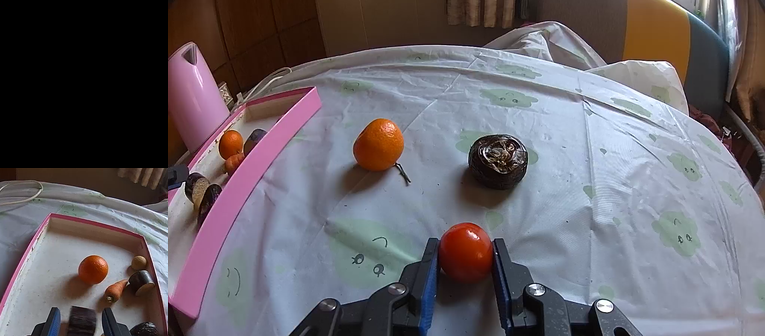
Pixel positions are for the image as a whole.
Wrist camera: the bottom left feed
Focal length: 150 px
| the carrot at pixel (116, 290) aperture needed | 2.0 centimetres |
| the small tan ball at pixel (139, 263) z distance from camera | 22.8 centimetres |
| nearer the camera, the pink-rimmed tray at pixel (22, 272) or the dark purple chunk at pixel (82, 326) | the dark purple chunk |
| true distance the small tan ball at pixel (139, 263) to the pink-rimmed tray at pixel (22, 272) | 17.7 centimetres |
